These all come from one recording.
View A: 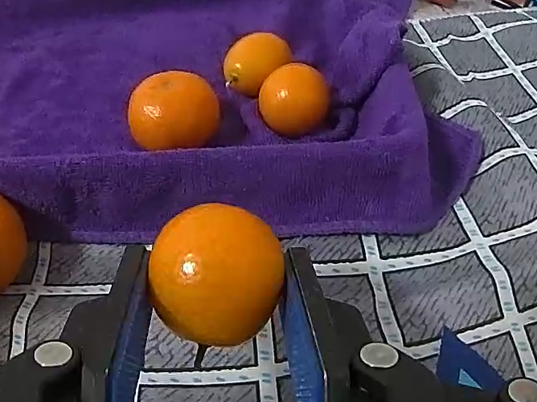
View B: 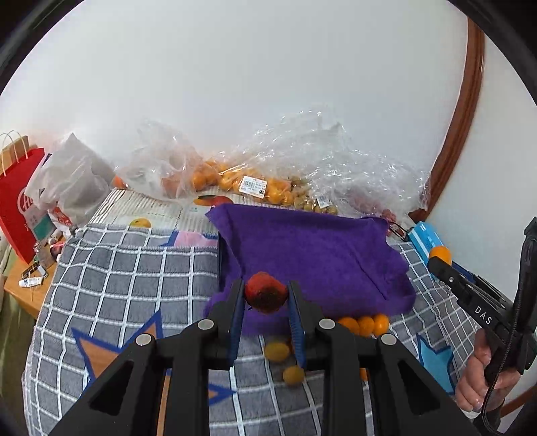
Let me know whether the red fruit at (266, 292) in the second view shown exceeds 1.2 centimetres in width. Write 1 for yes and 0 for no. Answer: 1
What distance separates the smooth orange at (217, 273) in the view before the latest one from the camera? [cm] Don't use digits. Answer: ten centimetres
